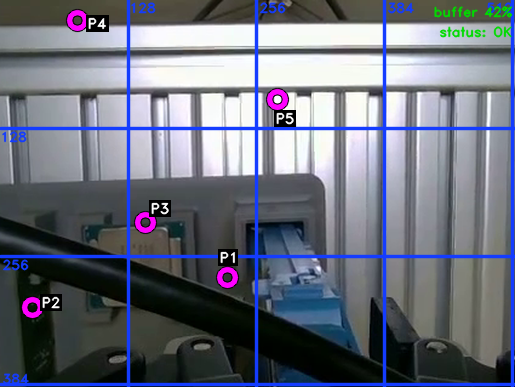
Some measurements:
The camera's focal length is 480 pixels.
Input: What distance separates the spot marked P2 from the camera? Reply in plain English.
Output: Maybe 25.2 cm.
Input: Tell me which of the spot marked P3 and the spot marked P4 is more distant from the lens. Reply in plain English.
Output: The spot marked P4 sits farther back.
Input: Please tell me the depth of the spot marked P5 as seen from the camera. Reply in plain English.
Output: Approximately 26.4 cm.
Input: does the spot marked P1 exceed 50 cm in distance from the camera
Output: No
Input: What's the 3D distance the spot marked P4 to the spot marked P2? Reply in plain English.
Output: I'd say 98.9 cm.
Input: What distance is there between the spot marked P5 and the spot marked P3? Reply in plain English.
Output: It comes to 9.9 cm.
